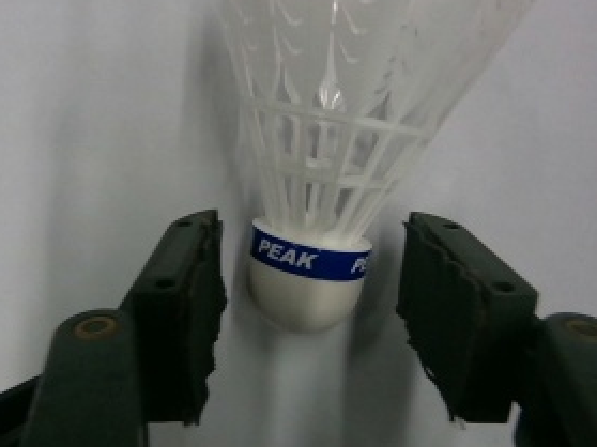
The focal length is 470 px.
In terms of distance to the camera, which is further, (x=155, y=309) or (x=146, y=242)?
(x=146, y=242)

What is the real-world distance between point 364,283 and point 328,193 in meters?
0.043

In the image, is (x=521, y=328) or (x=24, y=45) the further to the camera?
(x=24, y=45)

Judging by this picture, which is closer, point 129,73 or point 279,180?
point 279,180

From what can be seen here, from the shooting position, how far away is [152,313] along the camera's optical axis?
68 mm

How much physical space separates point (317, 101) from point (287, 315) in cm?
3.8

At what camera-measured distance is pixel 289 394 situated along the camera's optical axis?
0.114 meters

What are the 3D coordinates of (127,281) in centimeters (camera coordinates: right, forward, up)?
(-4.4, 11.8, -1.5)

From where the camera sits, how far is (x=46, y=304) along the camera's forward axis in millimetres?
118

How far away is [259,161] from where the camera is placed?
8.6 cm

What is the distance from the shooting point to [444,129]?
0.118m

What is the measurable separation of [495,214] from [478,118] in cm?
2.4

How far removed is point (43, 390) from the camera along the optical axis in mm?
53

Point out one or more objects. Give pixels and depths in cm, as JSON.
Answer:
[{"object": "white plastic shuttlecock", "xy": [309, 283], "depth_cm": 8.1}]

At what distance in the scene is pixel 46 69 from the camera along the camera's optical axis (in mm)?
123

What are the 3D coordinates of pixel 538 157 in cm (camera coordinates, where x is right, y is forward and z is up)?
(5.8, 11.6, 1.6)

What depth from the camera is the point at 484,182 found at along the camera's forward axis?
0.382 feet

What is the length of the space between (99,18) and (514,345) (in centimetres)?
12.6
